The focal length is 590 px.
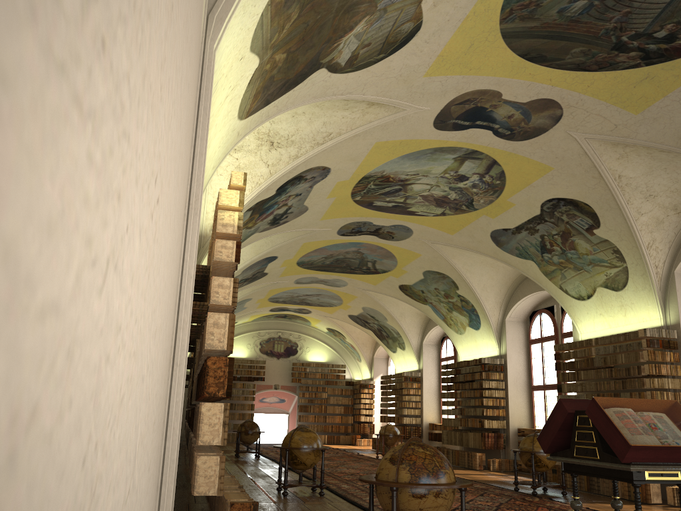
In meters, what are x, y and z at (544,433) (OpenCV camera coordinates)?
(2.83, 2.30, 8.17)

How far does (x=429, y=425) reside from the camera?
27834mm

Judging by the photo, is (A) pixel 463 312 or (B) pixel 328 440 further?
(B) pixel 328 440

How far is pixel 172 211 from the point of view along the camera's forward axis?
7.24 ft

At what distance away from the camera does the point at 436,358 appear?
28952mm

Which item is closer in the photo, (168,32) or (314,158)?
(168,32)

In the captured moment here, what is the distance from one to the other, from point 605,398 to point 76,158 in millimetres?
7847

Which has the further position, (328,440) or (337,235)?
(328,440)

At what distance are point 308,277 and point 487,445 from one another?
10.1m

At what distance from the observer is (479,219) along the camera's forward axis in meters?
16.8

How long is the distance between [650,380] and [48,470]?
1491 cm

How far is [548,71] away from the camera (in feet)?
33.3

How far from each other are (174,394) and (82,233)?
3281 millimetres

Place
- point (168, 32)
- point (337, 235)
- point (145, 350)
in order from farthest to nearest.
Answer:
point (337, 235) → point (145, 350) → point (168, 32)

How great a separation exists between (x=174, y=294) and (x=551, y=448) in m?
6.53

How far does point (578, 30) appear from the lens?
9.05m

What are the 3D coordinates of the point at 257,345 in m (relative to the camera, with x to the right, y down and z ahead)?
(-5.21, 4.89, 36.78)

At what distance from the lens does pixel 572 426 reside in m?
7.90

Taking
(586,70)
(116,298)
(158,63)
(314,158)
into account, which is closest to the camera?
(116,298)

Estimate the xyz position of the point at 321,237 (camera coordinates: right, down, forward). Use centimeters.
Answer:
(-62, -97, 1940)

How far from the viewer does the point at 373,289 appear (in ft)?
86.1

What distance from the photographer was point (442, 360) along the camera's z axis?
28540 millimetres

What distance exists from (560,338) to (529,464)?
6.77 meters
